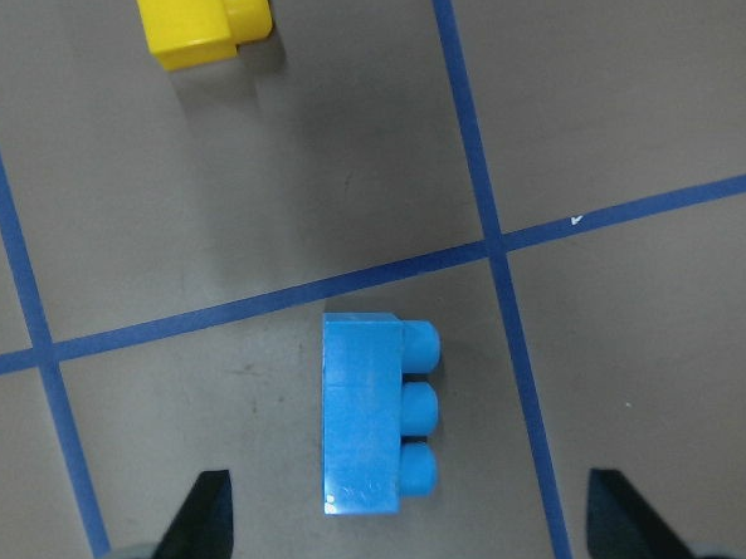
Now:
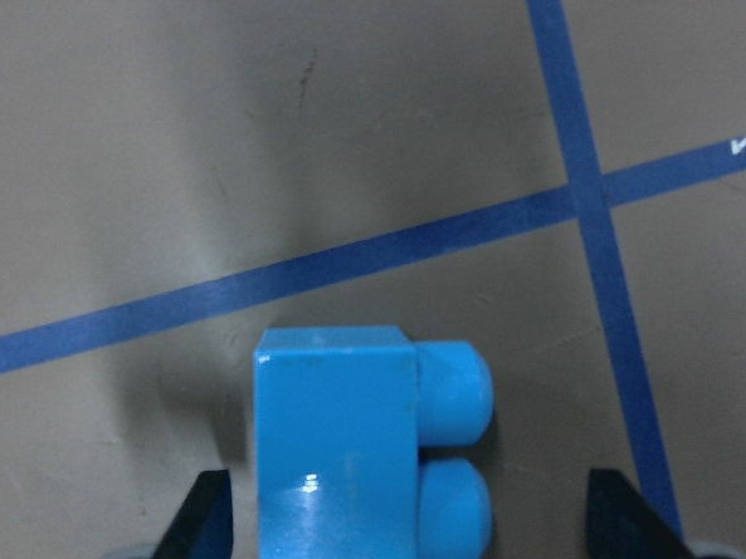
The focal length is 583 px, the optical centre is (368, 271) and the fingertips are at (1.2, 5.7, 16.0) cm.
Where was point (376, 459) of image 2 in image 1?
[382, 377]
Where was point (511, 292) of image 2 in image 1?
[453, 296]
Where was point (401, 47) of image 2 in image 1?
[397, 166]
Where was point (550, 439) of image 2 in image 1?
[473, 375]
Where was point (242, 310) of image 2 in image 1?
[311, 302]
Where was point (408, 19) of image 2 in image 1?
[401, 151]
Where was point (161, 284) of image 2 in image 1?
[269, 287]
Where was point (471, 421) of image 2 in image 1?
[428, 360]
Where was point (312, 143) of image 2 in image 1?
[350, 216]
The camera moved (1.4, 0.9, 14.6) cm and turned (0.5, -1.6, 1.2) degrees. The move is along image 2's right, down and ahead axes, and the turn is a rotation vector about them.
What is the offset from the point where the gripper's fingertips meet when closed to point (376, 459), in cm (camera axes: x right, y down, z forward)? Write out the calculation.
Match in image 1: (382, 377)
Lens distortion: small
Corrected for the turn = (382, 377) rotated by (-0.5, 1.6, -1.2) degrees = (401, 382)
Parallax in y = 382 − 459 = -77 px
Pixels from centre = 382 − 271 = 111 px
Depth = (focal length × move down − pixels from centre × move ahead) ÷ parallax = (583 × 0.9 − 111 × 14.6) ÷ (-77) = (524.7 − 1620.6) ÷ (-77) = -1095.9 ÷ (-77) = 14.2 cm
Right of the camera = (x − centre x) × depth ÷ focal length = (376 − 368) × 14.2 ÷ 583 = 0.2 cm
Down from the camera = (y − centre y) × depth ÷ focal length = (459 − 271) × 14.2 ÷ 583 = 4.6 cm
From the fingertips = (right, down, depth) − fingertips = (0.2, 4.6, 14.2) − (1.2, 5.7, 16.0) = (-1.0, -1.1, -1.8) cm
Is that point where the fingertips would close? maybe
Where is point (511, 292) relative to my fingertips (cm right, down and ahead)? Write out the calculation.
Match in image 1: (453, 296)
Lens distortion: small
Corrected for the turn = (453, 296) rotated by (-0.5, 1.6, -1.2) degrees = (470, 299)
Parallax in x = 470 − 511 = -41 px
Pixels from centre = 470 − 368 = 102 px
Depth = (focal length × move right − pixels from centre × move ahead) ÷ parallax = (583 × 1.4 − 102 × 14.6) ÷ (-41) = (816.2 − 1489.2) ÷ (-41) = -673 ÷ (-41) = 16.4 cm
Right of the camera = (x − centre x) × depth ÷ focal length = (511 − 368) × 16.4 ÷ 583 = 4.0 cm
Down from the camera = (y − centre y) × depth ÷ focal length = (292 − 271) × 16.4 ÷ 583 = 0.6 cm
From the fingertips = (right, down, depth) − fingertips = (4.0, 0.6, 16.4) − (1.2, 5.7, 16.0) = (2.8, -5.1, 0.4) cm
Is that point where the fingertips would close? no
